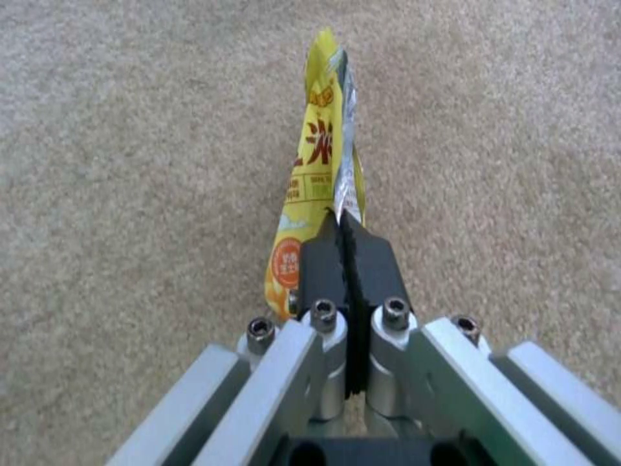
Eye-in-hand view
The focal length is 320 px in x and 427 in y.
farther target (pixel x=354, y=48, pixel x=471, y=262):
pixel x=354, y=48
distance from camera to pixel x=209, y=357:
0.074m
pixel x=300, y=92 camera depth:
0.198m
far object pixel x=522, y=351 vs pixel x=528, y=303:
pixel x=528, y=303
